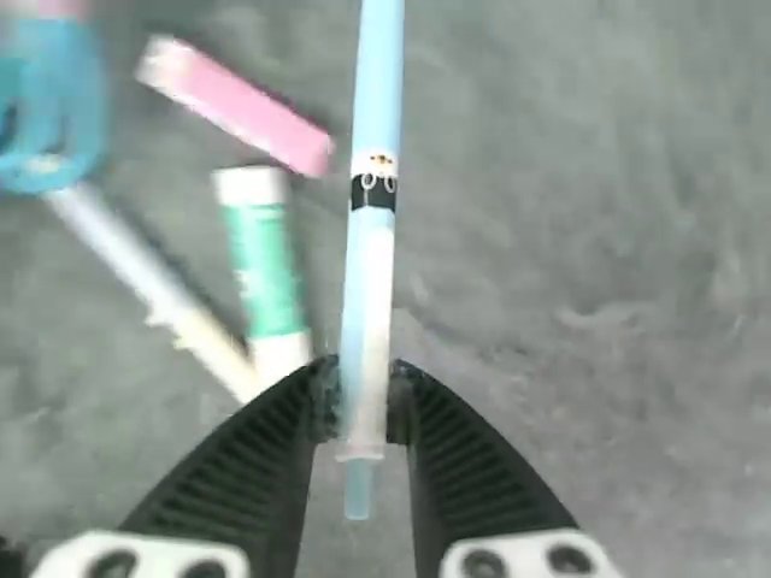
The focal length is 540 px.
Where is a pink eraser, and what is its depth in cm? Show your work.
Pixel: (236, 106)
Edges: (144, 51), (328, 159)
Size in pixels = sqrt((328 - 144)^2 + (159 - 51)^2) = 213 px
Real size ≈ 7.2 cm
Distance from the camera = focal length * real size / size in pixels = 540 * 7.2 / 213 = 18.3 cm
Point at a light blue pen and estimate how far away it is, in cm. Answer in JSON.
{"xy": [375, 205], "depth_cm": 13.1}
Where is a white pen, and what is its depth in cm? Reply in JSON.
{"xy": [143, 272], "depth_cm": 20.3}
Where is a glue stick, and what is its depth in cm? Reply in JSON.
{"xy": [266, 272], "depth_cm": 19.6}
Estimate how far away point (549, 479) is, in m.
0.237
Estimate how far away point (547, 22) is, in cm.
18.9
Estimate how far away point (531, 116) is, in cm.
19.7
